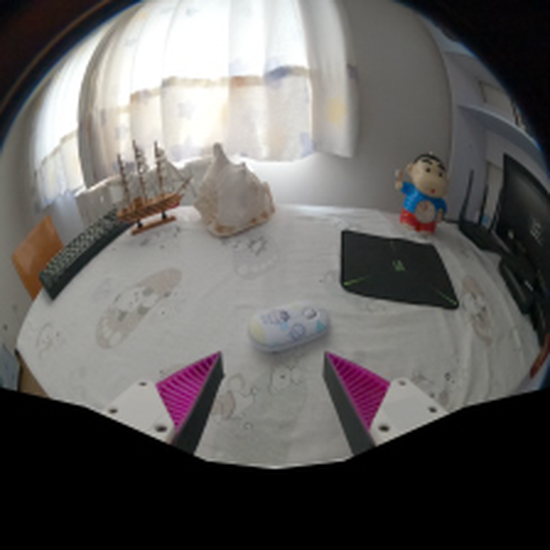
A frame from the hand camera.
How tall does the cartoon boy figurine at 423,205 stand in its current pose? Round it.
20 centimetres.

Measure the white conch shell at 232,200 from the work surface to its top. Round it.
15 centimetres.

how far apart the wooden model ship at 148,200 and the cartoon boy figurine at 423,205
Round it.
71 centimetres.

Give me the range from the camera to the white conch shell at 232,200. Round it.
42 centimetres.

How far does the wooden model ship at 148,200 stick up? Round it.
16 centimetres.

